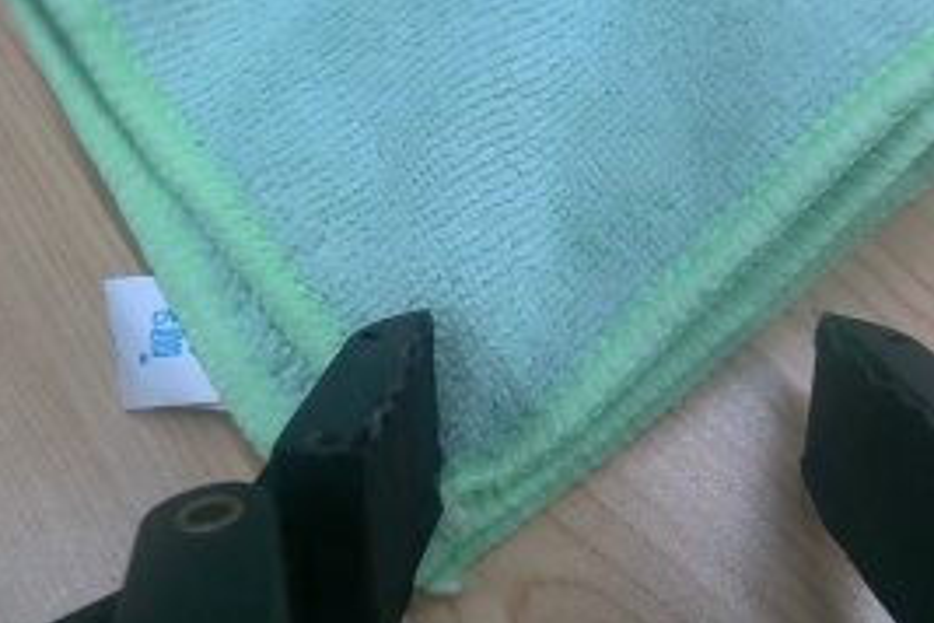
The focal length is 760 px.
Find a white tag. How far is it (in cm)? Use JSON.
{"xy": [159, 372], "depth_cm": 12.1}
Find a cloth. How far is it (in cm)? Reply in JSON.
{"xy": [557, 127], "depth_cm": 10.5}
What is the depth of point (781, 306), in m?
0.119
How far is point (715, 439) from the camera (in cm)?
11.3
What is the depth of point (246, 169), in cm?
11.3
